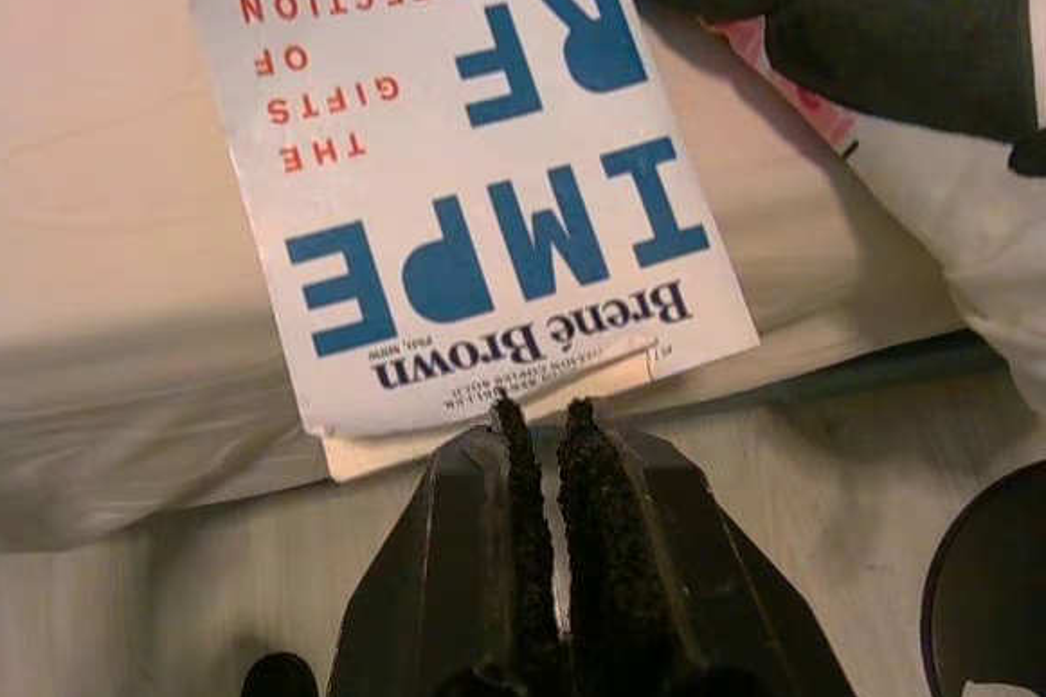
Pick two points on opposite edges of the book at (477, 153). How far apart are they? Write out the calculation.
Actual size ≈ 14.8 cm
Edges: (248, 215), (669, 103)
Size in pixels = √((669 - 248)² + (215 - 103)²) = 436 px
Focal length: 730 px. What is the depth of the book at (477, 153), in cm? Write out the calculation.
Depth = focal length × actual size / size in pixels = 730 × 14.8 / 436 = 24.8 cm
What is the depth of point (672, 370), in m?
0.246
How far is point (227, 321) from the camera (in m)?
0.266
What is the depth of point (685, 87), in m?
0.253
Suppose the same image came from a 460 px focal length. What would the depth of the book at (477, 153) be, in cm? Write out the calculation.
Depth = focal length × actual size / size in pixels = 460 × 14.8 / 436 = 15.6 cm
